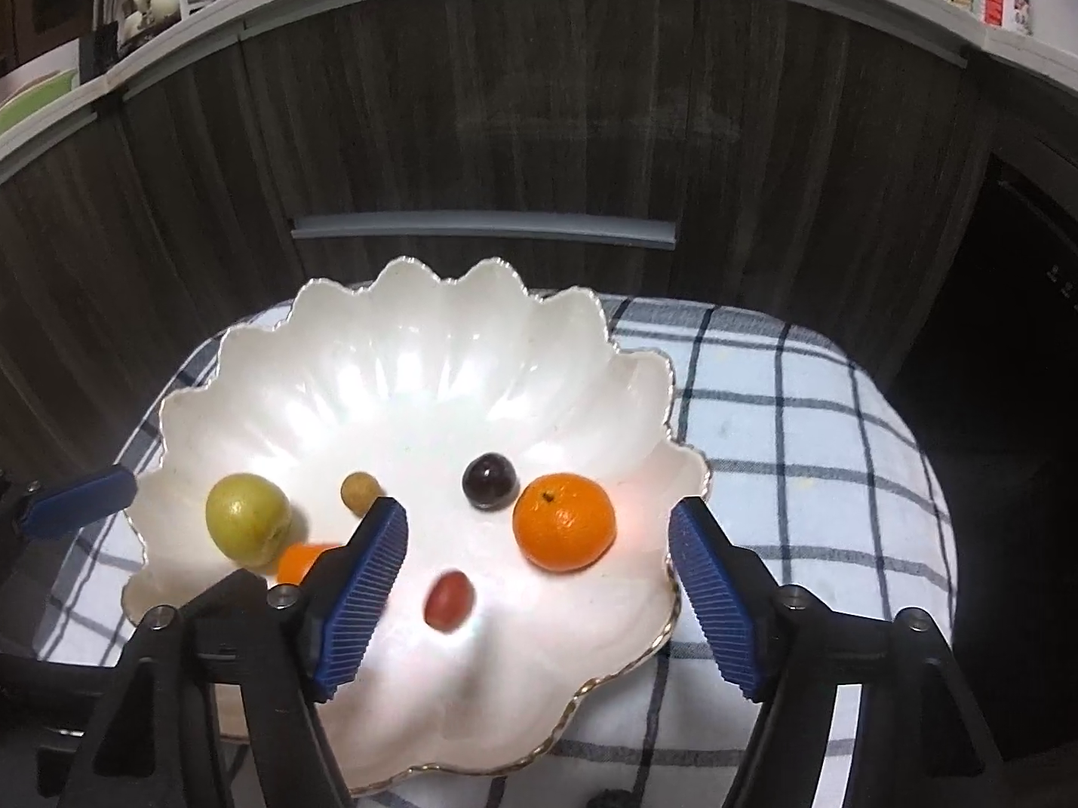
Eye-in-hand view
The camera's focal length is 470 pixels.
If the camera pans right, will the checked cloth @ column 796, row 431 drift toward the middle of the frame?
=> yes
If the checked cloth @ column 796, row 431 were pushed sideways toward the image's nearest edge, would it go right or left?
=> right
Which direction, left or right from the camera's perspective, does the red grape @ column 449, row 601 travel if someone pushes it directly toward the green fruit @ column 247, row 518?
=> left
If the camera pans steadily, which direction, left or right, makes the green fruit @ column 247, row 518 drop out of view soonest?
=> right
